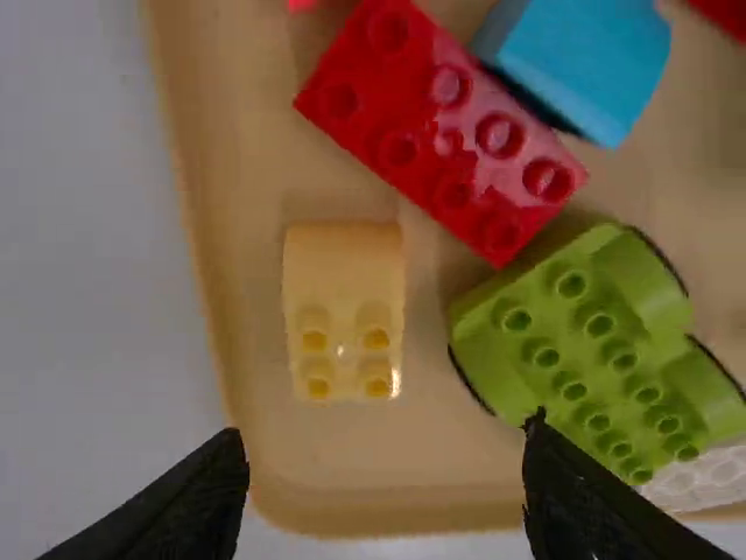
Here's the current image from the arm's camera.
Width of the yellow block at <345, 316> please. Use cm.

3.4 cm

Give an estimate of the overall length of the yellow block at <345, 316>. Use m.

0.053 m

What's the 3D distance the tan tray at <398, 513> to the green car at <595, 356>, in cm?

10.7 cm

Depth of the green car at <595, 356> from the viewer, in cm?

13.0 cm

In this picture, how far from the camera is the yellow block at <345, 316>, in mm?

126 mm

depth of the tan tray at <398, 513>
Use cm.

18.5 cm

